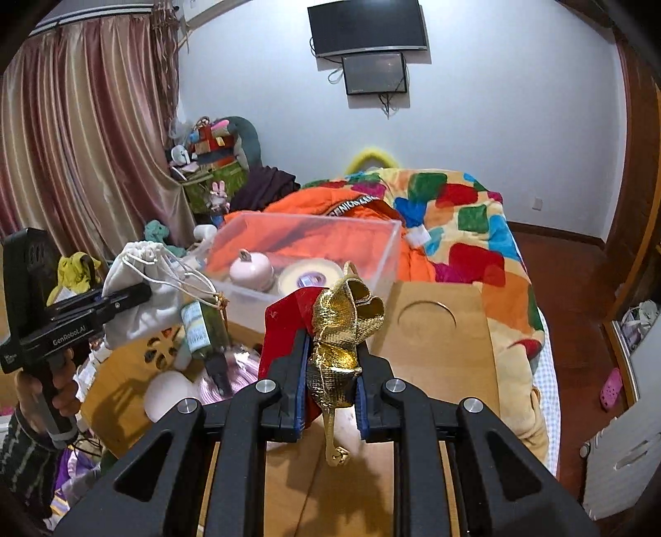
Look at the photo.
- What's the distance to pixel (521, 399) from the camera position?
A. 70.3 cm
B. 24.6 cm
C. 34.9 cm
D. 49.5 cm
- B
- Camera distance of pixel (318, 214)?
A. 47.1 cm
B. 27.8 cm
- A
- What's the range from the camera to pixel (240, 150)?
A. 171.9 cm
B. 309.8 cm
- A
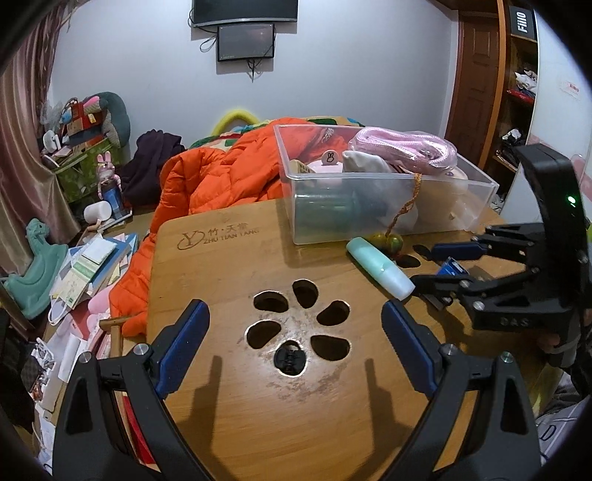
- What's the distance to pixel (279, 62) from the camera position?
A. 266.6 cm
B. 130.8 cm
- B
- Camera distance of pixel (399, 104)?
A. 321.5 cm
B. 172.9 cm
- B
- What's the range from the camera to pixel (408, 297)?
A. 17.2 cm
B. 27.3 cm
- A
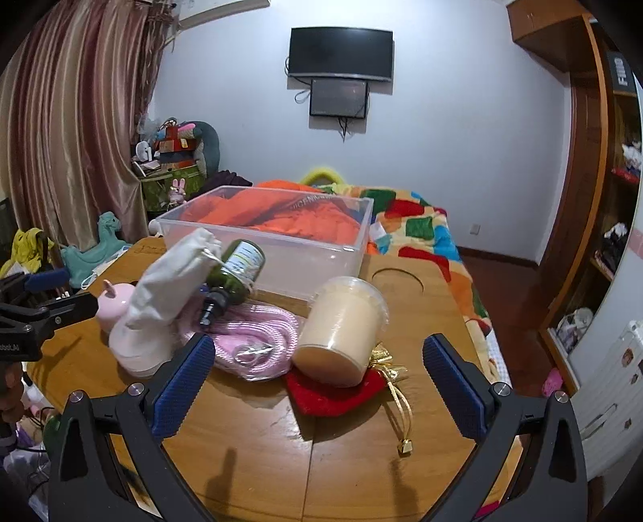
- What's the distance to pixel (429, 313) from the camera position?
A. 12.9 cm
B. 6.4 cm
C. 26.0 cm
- C
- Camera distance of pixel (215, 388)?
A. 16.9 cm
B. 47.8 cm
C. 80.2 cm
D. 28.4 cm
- A
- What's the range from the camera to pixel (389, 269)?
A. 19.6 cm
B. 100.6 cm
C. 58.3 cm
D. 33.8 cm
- D
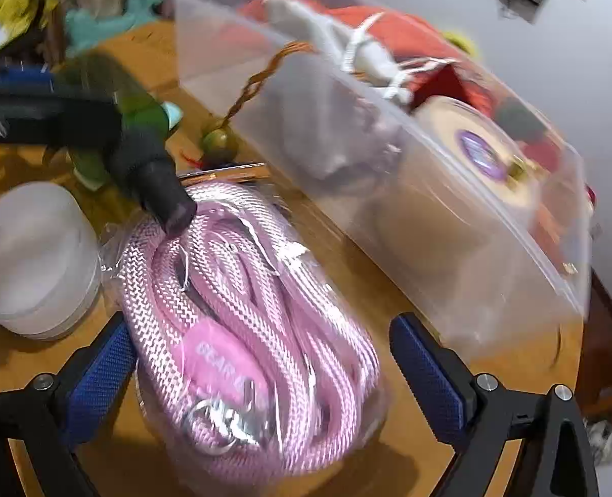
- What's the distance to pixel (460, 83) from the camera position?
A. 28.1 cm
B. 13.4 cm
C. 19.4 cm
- B
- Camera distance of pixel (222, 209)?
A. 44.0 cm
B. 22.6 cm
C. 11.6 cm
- C
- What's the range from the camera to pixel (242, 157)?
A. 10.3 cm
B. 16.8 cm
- B
